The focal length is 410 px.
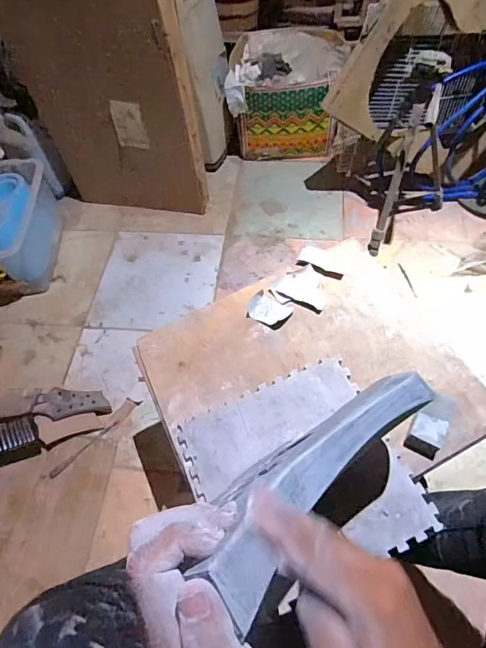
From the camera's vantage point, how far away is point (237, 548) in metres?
0.226

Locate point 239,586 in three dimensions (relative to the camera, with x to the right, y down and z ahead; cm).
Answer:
(-0.2, 13.2, 20.9)

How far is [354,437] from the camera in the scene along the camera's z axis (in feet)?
1.272

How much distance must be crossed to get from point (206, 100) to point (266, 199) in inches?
14.89

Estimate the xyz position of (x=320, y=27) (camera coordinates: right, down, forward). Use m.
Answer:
(0.281, -1.074, 1.502)

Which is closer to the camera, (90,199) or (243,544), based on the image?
(243,544)

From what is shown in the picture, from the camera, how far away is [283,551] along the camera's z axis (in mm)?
248

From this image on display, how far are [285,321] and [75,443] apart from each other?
689 mm

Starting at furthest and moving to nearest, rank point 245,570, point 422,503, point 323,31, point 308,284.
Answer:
point 323,31, point 308,284, point 422,503, point 245,570

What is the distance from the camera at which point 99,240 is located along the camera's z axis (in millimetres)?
1453

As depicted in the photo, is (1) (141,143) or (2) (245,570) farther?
(1) (141,143)

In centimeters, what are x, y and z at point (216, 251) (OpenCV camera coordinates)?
(-8.9, -24.3, 139.3)

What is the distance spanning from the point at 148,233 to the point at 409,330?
1.006m

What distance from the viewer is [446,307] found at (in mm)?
1236

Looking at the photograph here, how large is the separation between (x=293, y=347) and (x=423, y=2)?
99.4 cm

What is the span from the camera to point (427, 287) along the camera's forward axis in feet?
4.139

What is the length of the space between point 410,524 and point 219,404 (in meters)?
0.337

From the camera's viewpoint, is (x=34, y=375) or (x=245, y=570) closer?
(x=245, y=570)

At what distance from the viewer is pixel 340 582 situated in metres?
0.240

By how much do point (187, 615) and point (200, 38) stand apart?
1.475m

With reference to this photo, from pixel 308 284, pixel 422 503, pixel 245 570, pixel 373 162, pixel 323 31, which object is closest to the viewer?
pixel 245 570

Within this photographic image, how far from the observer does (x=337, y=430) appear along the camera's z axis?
0.386 m

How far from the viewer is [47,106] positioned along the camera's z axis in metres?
1.405
